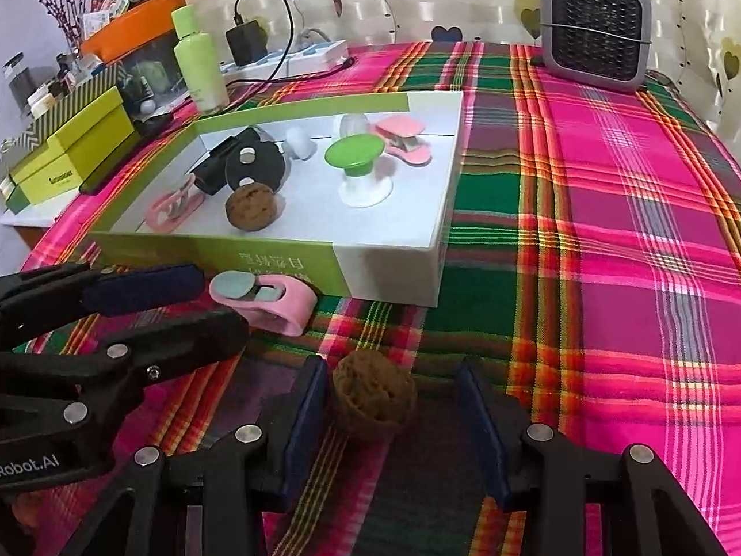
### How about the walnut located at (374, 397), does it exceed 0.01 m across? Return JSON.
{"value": true}

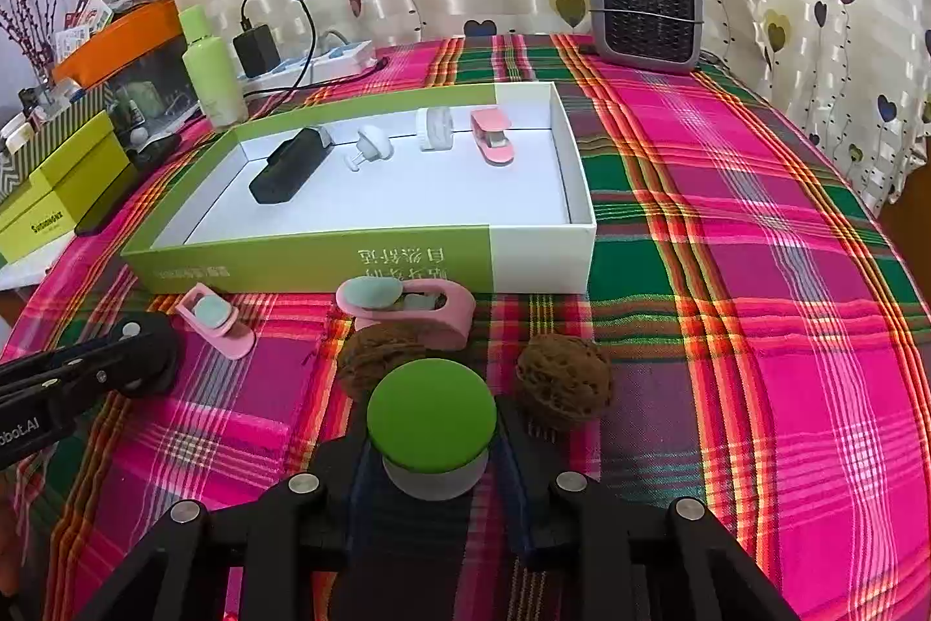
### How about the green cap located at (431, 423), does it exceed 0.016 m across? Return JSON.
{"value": true}

